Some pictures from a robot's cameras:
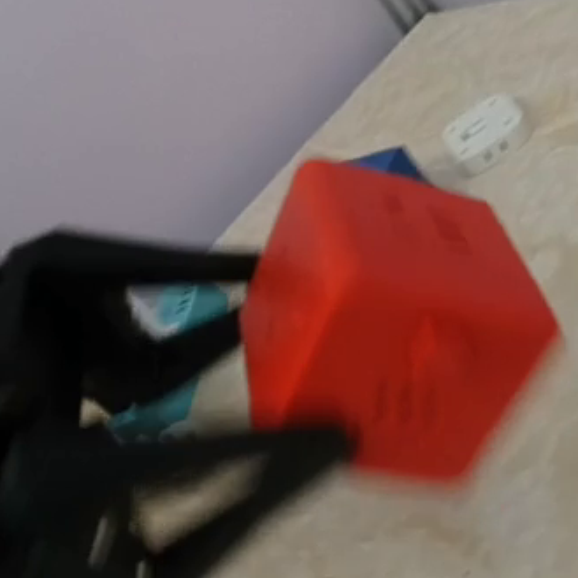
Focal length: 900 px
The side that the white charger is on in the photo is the right.
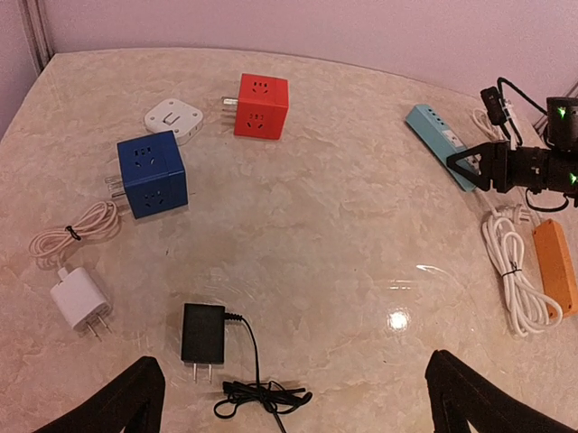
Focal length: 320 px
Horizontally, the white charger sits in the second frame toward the left.
